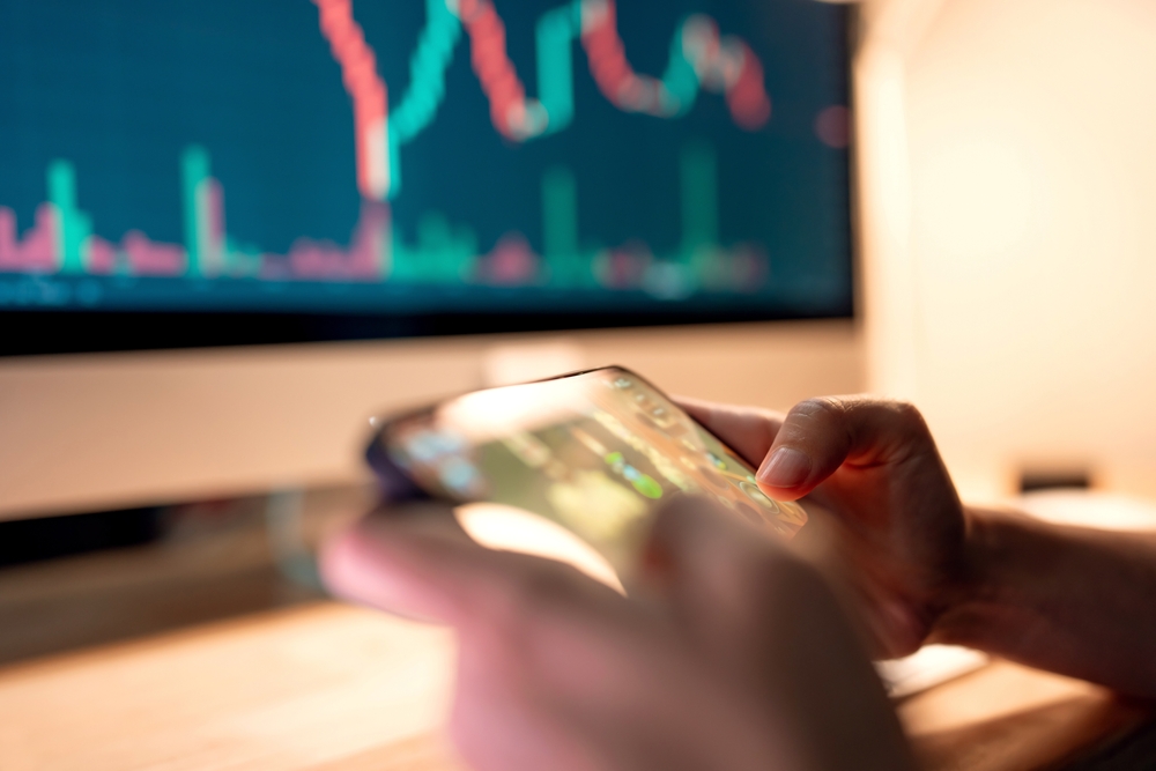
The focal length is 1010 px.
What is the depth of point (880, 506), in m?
0.298
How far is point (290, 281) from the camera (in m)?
0.444
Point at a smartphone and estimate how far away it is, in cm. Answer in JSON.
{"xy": [571, 457], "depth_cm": 31.0}
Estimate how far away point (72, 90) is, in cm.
38.1
